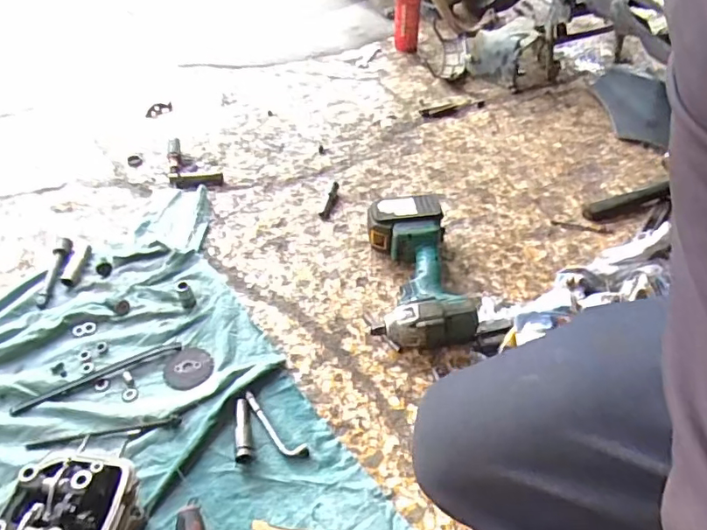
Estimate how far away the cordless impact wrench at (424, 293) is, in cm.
76.9
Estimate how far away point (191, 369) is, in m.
0.697
